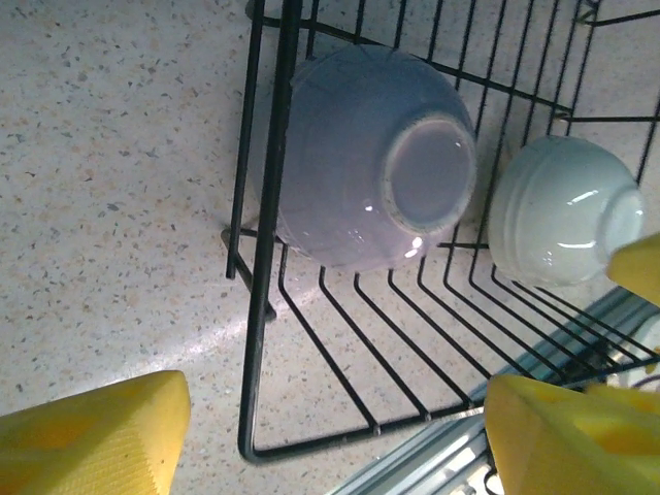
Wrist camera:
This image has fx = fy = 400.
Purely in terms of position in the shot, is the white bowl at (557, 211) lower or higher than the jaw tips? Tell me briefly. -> In the shot, the white bowl at (557, 211) appears higher than the jaw tips.
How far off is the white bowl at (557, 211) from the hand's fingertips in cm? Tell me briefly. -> Approximately 22.4 cm.
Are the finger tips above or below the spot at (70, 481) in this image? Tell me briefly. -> In the image, the finger tips are above the spot at (70, 481).
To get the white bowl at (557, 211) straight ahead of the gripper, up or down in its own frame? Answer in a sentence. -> It's down in the gripper's frame.
